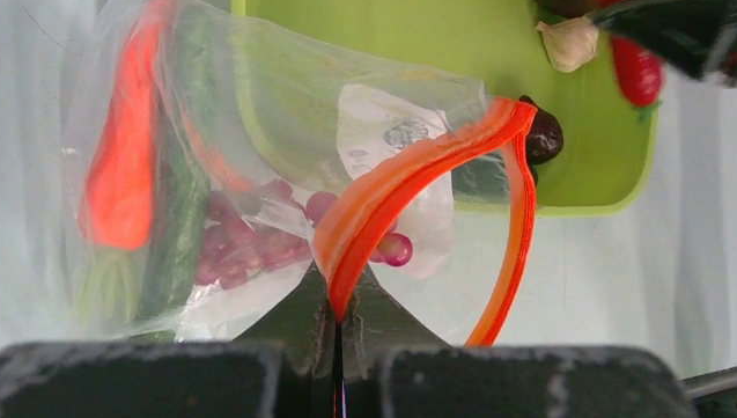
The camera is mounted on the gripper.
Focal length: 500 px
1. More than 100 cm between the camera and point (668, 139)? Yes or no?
no
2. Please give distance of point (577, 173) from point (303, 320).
42.3 cm
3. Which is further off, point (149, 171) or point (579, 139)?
point (579, 139)
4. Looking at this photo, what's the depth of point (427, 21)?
41.8 cm
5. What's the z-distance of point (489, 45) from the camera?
44.7 cm
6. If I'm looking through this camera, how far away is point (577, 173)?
45.7 cm
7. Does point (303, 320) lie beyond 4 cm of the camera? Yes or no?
yes
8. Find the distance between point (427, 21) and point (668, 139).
32.2 cm
